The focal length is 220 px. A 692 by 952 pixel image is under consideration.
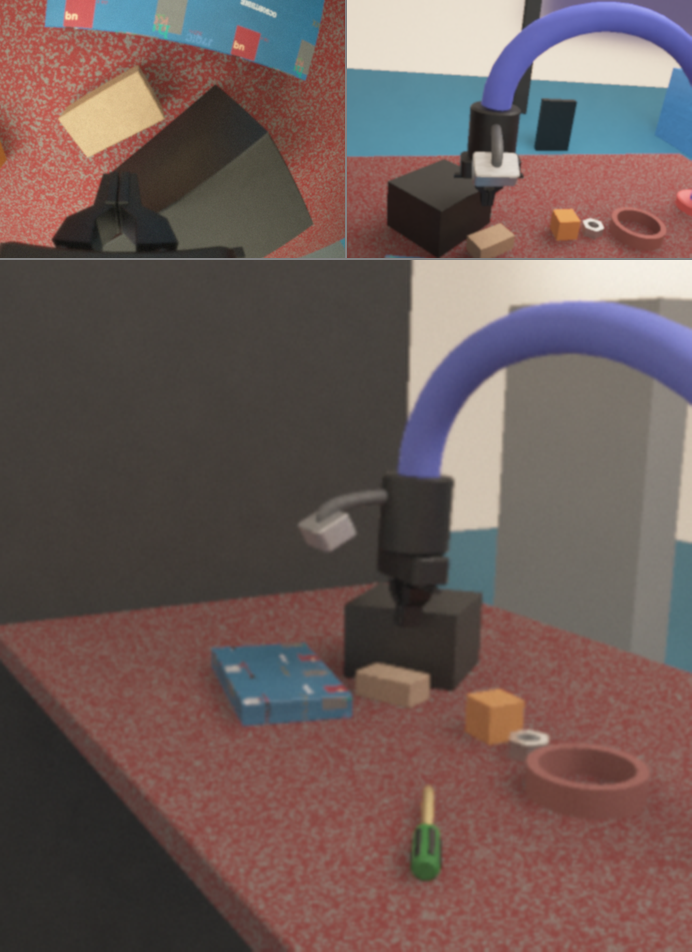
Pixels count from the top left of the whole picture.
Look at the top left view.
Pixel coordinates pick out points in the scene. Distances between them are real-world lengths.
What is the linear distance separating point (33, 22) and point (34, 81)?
4.7cm

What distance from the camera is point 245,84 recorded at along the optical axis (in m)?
0.171

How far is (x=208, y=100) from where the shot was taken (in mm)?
158

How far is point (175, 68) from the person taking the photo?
0.519 feet

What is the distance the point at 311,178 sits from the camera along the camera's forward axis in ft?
0.779

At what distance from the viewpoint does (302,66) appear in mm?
146

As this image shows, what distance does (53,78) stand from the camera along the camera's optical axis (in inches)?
5.77

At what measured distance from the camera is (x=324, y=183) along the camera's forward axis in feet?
0.816

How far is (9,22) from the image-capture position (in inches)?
4.70

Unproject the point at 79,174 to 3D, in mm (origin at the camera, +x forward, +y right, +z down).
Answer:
(188, -86, 43)

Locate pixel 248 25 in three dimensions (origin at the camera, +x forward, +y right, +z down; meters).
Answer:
(0.128, 0.051, -0.067)

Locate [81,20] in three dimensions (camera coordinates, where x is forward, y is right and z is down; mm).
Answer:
(112, -52, -66)

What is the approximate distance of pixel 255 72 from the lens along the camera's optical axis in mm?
168
